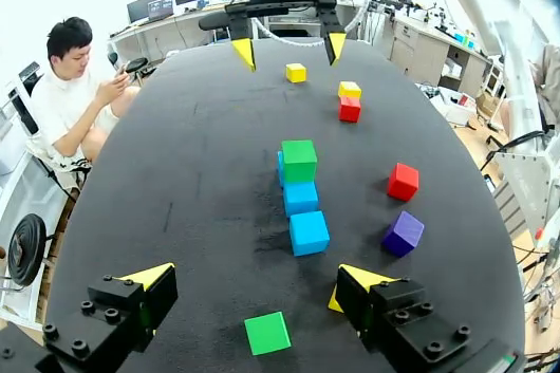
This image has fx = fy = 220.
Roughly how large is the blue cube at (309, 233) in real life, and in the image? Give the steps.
Real size ~ 3.8 cm
Endpoints: (306, 213), (312, 253)
Size in pixels = sqrt((312 - 306)**2 + (253 - 213)**2) = 40 px
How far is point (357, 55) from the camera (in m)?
0.500
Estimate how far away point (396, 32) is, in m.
1.346
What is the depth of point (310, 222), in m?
0.196
